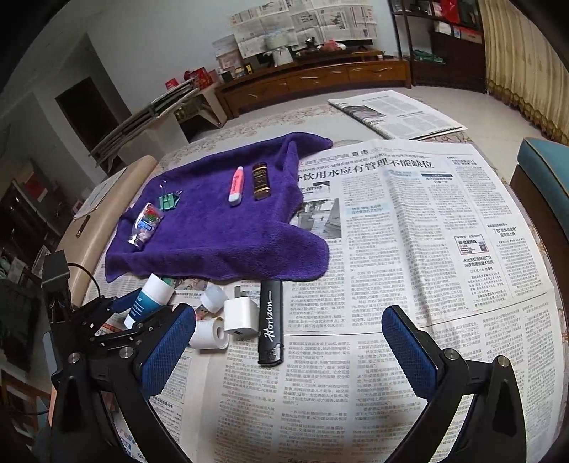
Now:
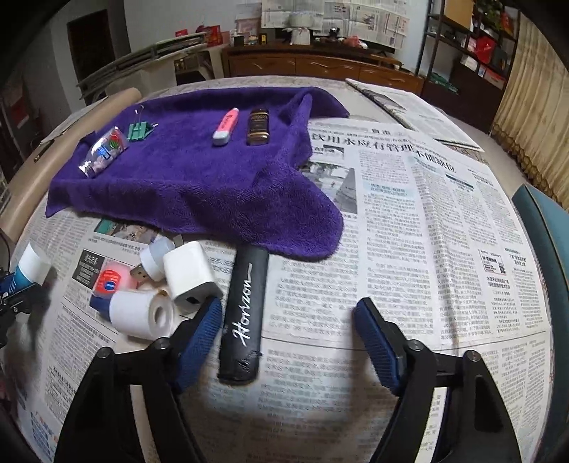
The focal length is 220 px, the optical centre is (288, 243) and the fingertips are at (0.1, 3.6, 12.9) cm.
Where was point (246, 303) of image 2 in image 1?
[270, 316]
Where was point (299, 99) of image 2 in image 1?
[285, 149]
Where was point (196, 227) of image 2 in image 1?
[232, 274]
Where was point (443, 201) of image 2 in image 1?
[416, 203]
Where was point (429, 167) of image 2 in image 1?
[404, 174]
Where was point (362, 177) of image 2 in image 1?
[345, 204]
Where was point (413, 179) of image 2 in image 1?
[388, 192]
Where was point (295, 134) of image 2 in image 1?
[284, 190]
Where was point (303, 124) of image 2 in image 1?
[290, 176]
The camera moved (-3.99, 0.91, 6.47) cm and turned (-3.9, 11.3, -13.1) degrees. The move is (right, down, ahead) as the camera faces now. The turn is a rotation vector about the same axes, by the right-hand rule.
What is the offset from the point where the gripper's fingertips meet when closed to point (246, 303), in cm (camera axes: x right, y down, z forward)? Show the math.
In image 1: (270, 316)
Lens distortion: small
Corrected for the turn = (270, 316) rotated by (3.9, -11.3, 13.1) degrees = (211, 291)
Shift in x = 211 - 246 = -35 px
Pixels from centre = 211 - 288 = -77 px
Depth = (focal length × move right - pixels from centre × move ahead) / shift = (220 × (-3.99) - (-77) × 6.47) / (-35) = (-877.8 - (-498.19)) / (-35) = -379.61 / (-35) = 10.8 cm
Right of the camera ≈ -2.2 cm
Down from the camera ≈ 3.1 cm
From the fingertips = (right, down, depth) - fingertips = (-2.2, 3.1, 10.8) - (0.1, 3.6, 12.9) = (-2.3, -0.5, -2.1) cm
If I closed now, would that point be between the fingertips? maybe
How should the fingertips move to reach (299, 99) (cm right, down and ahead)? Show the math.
In image 1: (285, 149)
Lens distortion: large, but it has little effect on this depth
Corrected for the turn = (285, 149) rotated by (3.9, -11.3, 13.1) degrees = (265, 126)
Shift in x = 265 - 299 = -34 px
Pixels from centre = 265 - 288 = -23 px
Depth = (focal length × move right - pixels from centre × move ahead) / shift = (220 × (-3.99) - (-23) × 6.47) / (-34) = (-877.8 - (-148.81)) / (-34) = -728.99 / (-34) = 21.4 cm
Right of the camera ≈ 1.2 cm
Down from the camera ≈ -16.5 cm
From the fingertips = (right, down, depth) - fingertips = (1.2, -16.5, 21.4) - (0.1, 3.6, 12.9) = (1.1, -20.1, 8.5) cm
If I closed now, would that point be between the fingertips? no
